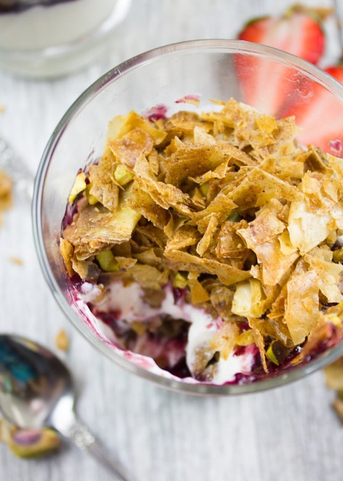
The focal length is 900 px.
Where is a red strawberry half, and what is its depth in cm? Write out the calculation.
Pixel: (284, 38)
Endpoints: (250, 103), (306, 8)
Apparent size = sqrt((306 - 250)**2 + (103 - 8)**2) = 110 px
True size ~ 3.6 cm
Depth = focal length * true size / apparent size = 900 * 3.6 / 110 = 29.5 cm
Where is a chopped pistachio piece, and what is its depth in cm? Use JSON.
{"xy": [78, 186], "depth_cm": 21.1}
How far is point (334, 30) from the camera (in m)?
0.296
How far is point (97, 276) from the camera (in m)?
0.211
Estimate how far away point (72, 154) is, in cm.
21.3
